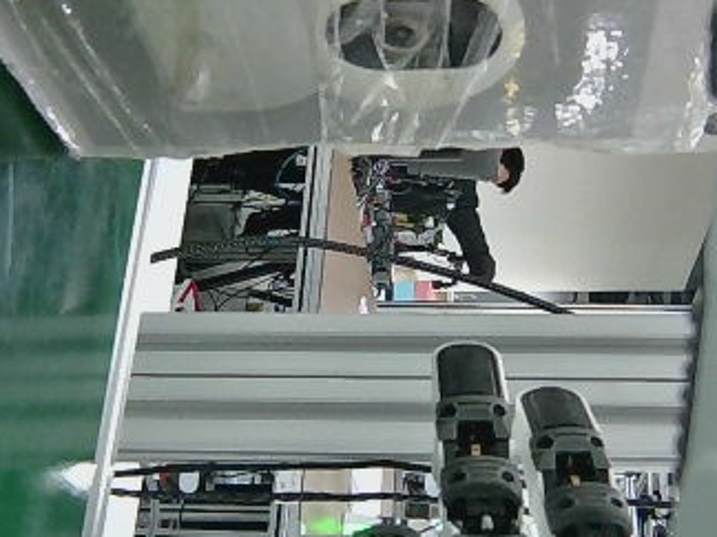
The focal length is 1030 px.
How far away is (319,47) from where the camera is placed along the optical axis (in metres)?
0.18

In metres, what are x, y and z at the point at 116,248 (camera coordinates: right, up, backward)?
(-0.068, 0.006, -0.292)

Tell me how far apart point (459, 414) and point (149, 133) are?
0.09m

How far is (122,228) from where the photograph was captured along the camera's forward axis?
296mm

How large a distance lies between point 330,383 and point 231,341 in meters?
0.05

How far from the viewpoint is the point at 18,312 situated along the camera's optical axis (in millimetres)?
222

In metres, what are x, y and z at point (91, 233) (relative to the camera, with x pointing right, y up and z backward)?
(-0.069, 0.009, -0.269)

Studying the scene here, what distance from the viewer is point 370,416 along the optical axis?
423mm

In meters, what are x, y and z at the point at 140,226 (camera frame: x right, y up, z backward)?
(-0.066, 0.013, -0.316)

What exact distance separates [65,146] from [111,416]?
0.273 feet

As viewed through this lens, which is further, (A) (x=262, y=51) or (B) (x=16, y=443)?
(B) (x=16, y=443)

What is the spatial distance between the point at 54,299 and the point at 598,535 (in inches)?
5.28

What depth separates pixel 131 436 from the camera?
432mm

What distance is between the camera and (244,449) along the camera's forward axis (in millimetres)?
426

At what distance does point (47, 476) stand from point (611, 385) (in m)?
0.25

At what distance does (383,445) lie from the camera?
1.379ft

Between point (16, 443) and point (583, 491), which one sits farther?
point (16, 443)

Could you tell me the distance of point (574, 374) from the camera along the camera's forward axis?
42.1 cm

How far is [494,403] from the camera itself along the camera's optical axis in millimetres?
226

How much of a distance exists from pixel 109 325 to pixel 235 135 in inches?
4.01
